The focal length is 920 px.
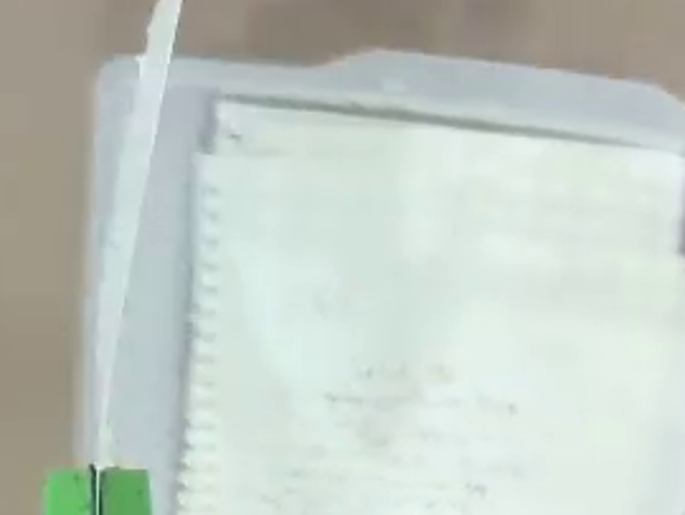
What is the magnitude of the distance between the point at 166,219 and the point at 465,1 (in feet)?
0.401

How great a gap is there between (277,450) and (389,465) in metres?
0.040

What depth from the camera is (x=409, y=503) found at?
317mm

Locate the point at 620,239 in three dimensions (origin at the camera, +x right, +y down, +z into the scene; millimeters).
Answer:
(90, -6, 289)

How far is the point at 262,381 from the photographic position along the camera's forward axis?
314 millimetres

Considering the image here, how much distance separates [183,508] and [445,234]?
0.139 m

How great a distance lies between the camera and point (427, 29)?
28.9cm

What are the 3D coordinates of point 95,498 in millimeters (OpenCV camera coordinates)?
(-37, 36, 131)

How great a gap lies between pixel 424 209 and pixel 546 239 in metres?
0.040

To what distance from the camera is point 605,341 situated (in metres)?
0.296

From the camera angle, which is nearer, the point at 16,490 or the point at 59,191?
the point at 59,191

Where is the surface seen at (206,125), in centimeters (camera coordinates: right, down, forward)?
(-4.4, -4.3, 29.8)

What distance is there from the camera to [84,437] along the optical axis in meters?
0.334

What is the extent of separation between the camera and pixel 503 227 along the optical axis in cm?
29.3

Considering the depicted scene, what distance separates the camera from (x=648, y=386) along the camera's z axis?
298mm

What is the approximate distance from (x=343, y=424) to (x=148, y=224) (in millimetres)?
96

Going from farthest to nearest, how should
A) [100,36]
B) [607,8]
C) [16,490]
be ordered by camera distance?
[16,490], [100,36], [607,8]

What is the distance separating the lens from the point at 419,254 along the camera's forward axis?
298 mm

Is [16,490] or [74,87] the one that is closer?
[74,87]

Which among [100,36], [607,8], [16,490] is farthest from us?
[16,490]

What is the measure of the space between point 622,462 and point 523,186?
3.97 inches

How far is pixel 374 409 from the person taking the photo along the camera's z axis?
311mm

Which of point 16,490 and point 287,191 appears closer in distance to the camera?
point 287,191
